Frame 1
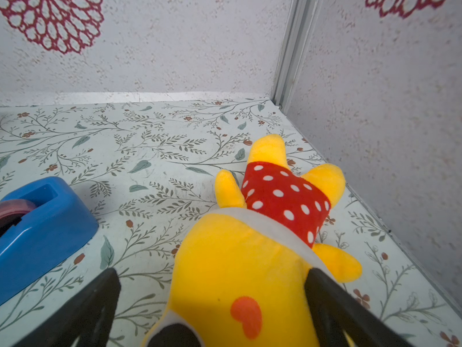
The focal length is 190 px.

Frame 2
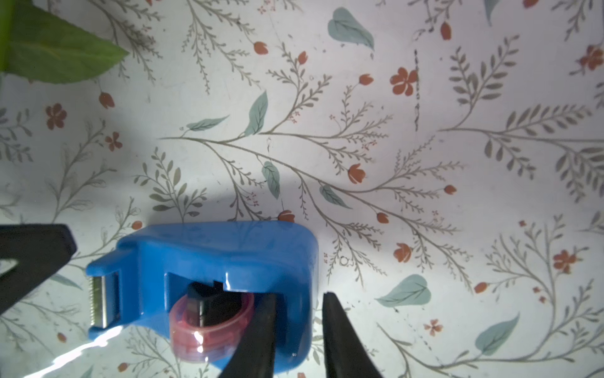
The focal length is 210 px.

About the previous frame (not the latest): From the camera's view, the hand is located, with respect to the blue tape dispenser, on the right.
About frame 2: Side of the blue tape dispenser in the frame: left.
